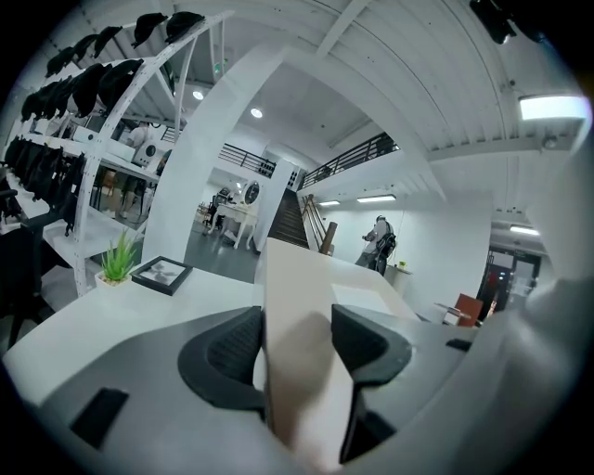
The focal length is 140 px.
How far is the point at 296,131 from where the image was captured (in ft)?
19.516

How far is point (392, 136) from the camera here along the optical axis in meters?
1.462

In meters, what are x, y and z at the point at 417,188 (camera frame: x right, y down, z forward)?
(2.828, -1.162, 2.572)

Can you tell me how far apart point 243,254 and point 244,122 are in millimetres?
6914

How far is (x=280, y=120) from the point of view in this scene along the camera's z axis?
17.634ft

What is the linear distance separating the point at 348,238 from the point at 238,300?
177.61 inches

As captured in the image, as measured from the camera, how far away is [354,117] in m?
4.447

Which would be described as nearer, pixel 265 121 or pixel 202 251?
pixel 202 251

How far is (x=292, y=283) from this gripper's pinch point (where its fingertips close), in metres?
0.019

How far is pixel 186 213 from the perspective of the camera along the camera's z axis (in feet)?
2.679

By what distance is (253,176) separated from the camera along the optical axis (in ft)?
20.166

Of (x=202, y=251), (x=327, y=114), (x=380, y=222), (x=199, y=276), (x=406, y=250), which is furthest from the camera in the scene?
(x=327, y=114)

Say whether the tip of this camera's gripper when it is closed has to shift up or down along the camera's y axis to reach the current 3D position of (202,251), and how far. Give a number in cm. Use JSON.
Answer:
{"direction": "down", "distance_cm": 16.7}

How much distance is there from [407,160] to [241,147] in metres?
6.666

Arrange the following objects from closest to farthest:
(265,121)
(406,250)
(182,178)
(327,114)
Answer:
(182,178) < (406,250) < (327,114) < (265,121)

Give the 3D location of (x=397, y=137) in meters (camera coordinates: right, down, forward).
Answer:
(1.396, -1.387, 1.425)

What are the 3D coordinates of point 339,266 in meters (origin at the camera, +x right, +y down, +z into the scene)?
(0.050, 0.033, 0.157)

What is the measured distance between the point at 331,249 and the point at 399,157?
344.4cm

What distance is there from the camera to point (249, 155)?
6.088 meters

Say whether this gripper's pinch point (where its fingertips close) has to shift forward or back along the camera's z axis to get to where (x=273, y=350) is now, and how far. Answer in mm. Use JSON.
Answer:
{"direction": "back", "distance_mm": 34}

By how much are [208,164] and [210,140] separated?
17.0 cm

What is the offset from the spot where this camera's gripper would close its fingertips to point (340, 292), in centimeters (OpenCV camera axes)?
(3.5, 0.0, 1.9)

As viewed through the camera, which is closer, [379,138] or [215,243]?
[215,243]

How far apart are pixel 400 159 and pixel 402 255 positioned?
81.50 inches

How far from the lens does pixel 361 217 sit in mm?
4233

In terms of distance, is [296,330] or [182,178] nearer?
[296,330]

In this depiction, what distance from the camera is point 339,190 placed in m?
4.375
